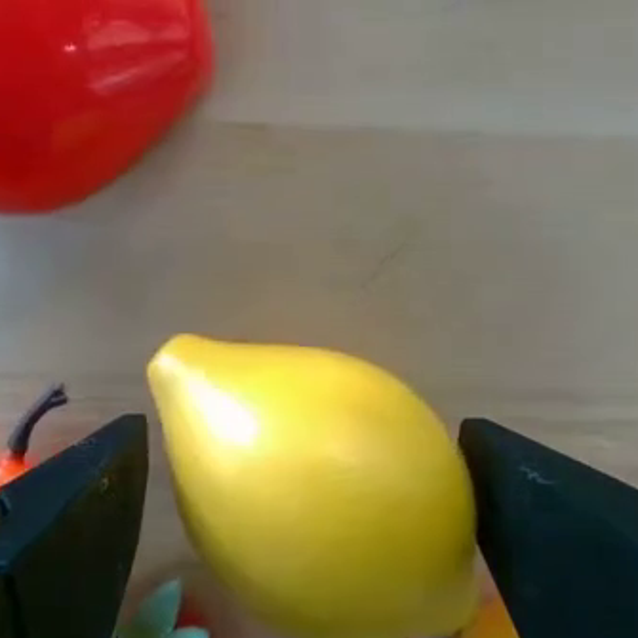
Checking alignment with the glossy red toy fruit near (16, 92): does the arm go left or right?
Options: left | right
left
